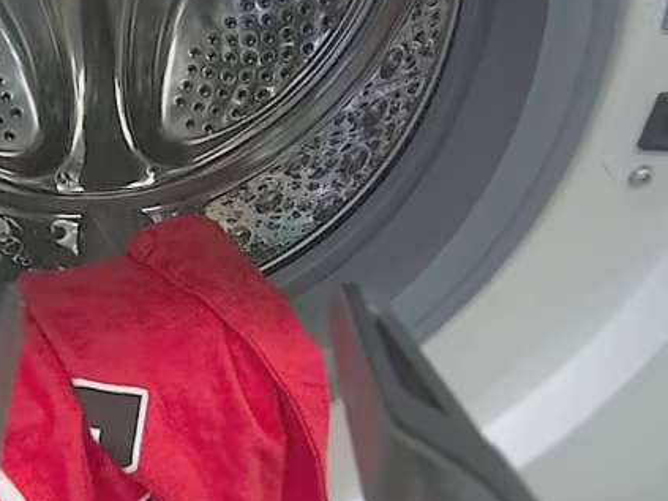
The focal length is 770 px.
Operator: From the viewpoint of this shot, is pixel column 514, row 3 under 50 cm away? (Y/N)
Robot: Y
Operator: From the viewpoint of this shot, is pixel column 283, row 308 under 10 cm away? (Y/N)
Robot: N
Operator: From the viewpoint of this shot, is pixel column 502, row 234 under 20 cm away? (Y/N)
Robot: N
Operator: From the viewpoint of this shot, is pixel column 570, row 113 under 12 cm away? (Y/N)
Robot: N
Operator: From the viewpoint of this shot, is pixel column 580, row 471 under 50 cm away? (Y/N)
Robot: Y
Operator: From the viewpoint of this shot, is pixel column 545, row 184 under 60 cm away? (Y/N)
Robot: Y
